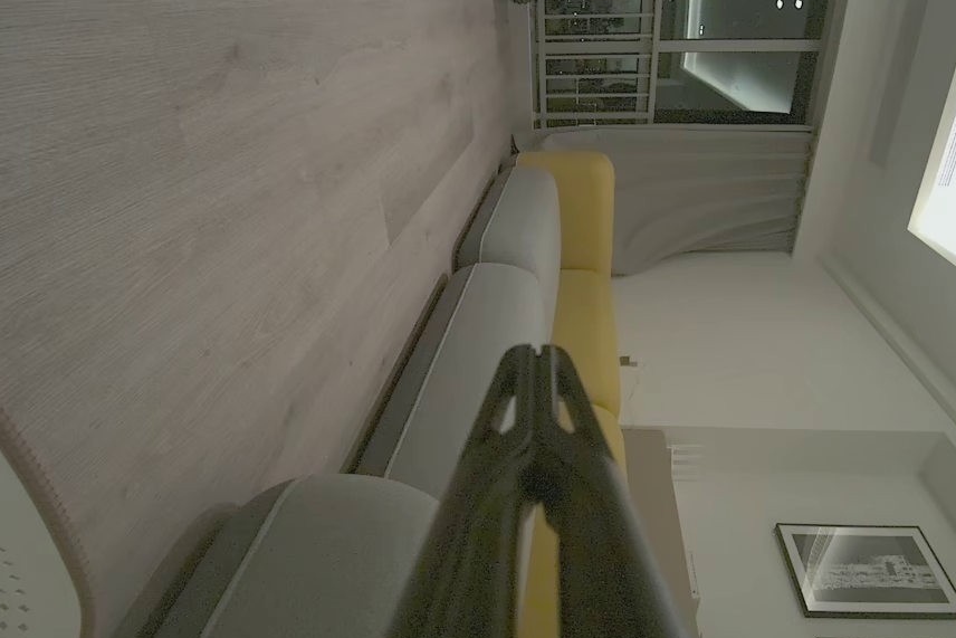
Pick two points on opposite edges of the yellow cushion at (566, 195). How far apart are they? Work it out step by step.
Actual span ≈ 65.0 cm
Opposite edges: (566, 152), (566, 268)
Apparent span = 268 - 152 = 116 px
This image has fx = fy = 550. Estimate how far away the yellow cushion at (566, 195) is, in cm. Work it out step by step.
Depth = focal length · actual span / apparent span = 550 · 65.0 / 116 = 308.2 cm
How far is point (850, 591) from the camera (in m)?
2.115
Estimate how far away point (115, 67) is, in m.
0.568
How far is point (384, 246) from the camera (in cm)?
138.0
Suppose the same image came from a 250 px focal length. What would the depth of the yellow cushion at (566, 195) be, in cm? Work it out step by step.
Depth = focal length · actual span / apparent span = 250 · 65.0 / 116 = 140.1 cm
